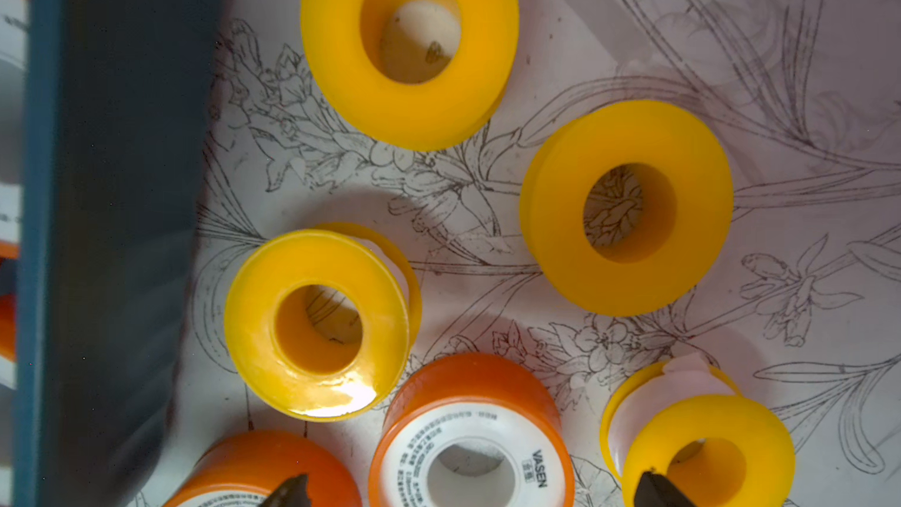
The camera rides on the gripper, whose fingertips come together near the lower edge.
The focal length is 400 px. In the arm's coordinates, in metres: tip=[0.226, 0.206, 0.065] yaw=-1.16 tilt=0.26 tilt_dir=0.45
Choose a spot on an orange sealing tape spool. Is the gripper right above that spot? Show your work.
Orange sealing tape spool: pixel (473, 466)
Where the gripper would land: (476, 426)
Offset right in the picture ≈ -0.002 m
Offset up in the picture ≈ -0.027 m
Picture right, in the arm's axes = (cos(yaw), sin(yaw)) = (cos(-1.16), sin(-1.16)) = (0.399, -0.917)
Picture up, in the arm's axes = (-sin(yaw), cos(yaw)) = (0.917, 0.399)
Move = offset right × picture right + offset up × picture up = -0.002 × (0.399, -0.917) + (-0.027) × (0.917, 0.399) = (-0.026, -0.009) m
New position = tip + move = (0.226, 0.206) + (-0.026, -0.009) = (0.200, 0.197) m
Distance to move = √((-0.026)² + (-0.009)²) = 0.028 m
Lined up (within 0.02 m)? 0.028 ≥ 0.02, so no
